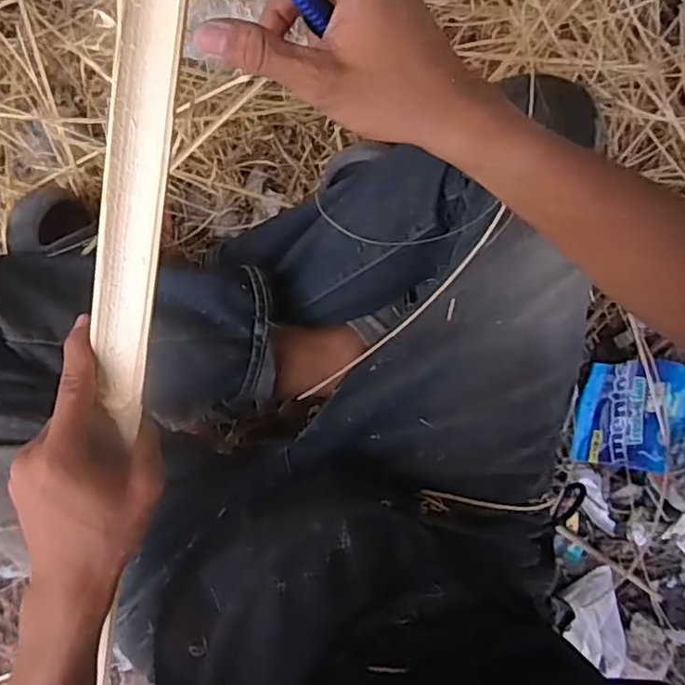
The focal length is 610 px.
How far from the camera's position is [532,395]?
0.523 m

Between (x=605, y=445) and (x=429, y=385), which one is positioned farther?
(x=605, y=445)

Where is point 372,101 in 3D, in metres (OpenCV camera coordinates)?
(0.015, -0.121, 0.295)

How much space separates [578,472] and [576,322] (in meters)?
0.355

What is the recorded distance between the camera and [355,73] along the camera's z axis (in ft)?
0.942

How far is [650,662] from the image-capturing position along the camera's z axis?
2.745 ft

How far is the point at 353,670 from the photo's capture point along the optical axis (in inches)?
17.04

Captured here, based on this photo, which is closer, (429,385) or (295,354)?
(429,385)

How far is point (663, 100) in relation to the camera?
0.675 metres

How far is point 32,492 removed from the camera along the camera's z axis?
368 mm

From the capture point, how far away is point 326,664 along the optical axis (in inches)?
16.85

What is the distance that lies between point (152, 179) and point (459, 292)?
10.67 inches

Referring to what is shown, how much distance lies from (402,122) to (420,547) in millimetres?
318

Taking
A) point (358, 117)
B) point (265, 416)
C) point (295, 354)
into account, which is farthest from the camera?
point (265, 416)

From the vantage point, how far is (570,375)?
524 millimetres

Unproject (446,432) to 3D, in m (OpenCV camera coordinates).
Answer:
(0.087, 0.073, 0.525)

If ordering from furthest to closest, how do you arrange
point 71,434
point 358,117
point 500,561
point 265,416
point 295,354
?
point 265,416 > point 295,354 > point 500,561 > point 71,434 > point 358,117

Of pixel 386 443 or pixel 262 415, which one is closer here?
pixel 386 443

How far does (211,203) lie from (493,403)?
378mm

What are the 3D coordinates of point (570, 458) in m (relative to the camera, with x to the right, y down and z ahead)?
(0.283, 0.141, 0.792)

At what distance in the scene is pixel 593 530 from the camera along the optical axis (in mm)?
829

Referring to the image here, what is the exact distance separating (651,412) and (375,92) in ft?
2.152

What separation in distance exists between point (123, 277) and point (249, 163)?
362 millimetres
